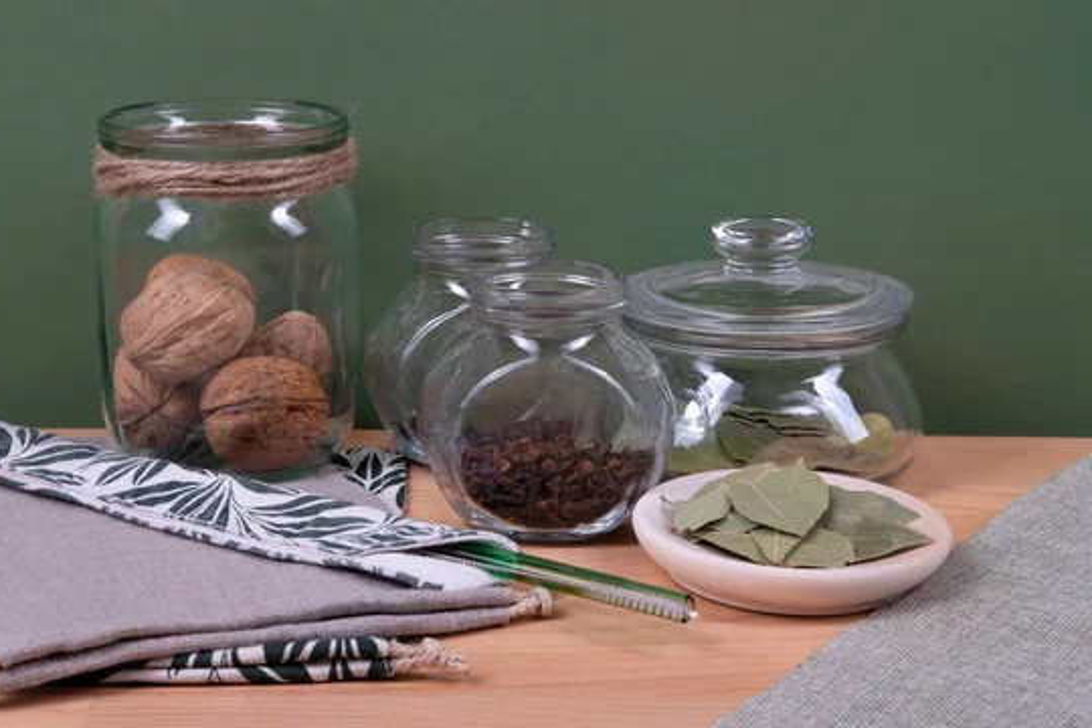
how far away is the pile of bay leaves @ (795, 518) from the green and white leaf pattern cloth @ (207, 504)
Answer in mm.
172 millimetres
how far away is the small glass jar @ (229, 284) from the burlap twine @ (225, 176)
Answer in mm.
33 millimetres
how far away is the white ceramic bowl @ (787, 583) from the walnut @ (187, 320)
Answer in mm.
209 millimetres
